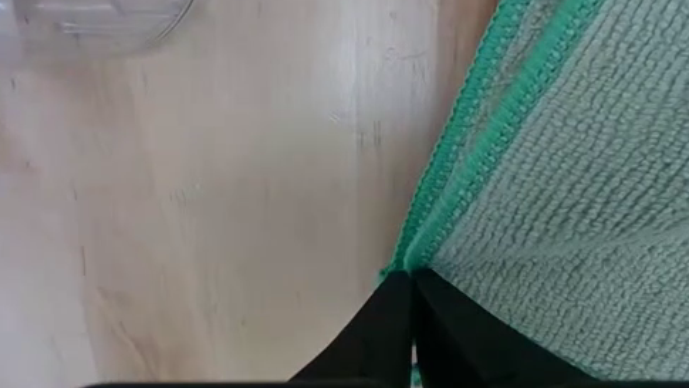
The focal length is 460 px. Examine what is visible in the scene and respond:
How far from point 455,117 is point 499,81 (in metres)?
0.011

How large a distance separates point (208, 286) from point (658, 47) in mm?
116

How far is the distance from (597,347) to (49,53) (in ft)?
0.486

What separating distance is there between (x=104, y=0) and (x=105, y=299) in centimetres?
8.0

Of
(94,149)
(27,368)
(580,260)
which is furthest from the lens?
(27,368)

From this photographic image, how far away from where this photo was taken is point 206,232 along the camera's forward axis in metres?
0.119

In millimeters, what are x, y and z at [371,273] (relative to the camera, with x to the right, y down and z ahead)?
(7, 19, 110)

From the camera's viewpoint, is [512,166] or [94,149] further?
[94,149]

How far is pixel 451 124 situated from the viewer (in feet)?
0.312

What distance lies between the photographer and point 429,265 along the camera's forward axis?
10.5 cm

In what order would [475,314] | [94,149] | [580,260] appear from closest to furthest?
[475,314]
[580,260]
[94,149]

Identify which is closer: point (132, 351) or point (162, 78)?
point (162, 78)

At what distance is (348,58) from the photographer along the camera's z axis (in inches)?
3.82

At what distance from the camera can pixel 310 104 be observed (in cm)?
10.2

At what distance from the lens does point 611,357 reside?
0.103 meters

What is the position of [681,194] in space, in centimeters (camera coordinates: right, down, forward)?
(6.8, 0.0, 8.9)

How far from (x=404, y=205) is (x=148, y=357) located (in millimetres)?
92

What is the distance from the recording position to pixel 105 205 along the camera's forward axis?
0.407 feet

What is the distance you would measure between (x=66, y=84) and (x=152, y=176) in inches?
1.19

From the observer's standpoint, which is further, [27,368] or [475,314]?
[27,368]

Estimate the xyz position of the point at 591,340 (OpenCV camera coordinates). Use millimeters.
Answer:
(58, 34, 103)

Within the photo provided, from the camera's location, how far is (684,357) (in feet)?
0.327

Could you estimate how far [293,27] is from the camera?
98 millimetres
